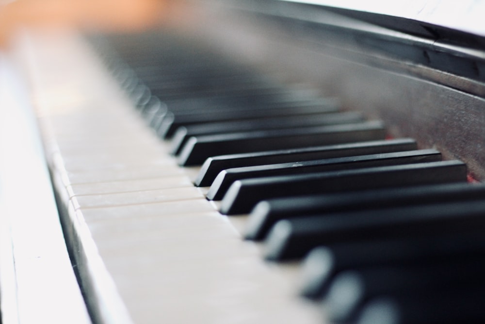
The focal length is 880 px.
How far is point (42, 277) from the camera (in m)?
0.28
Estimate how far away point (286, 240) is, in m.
0.26
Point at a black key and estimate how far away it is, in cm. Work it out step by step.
Position in the image: (337, 182)
Edges: (224, 196), (465, 168)
Size in pixels = sqrt((465 - 224)^2 + (196 - 168)^2) = 243 px
True size: about 8.2 cm
Depth = focal length * true size / size in pixels = 880 * 8.2 / 243 = 29.7 cm
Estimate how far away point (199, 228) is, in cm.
28.3
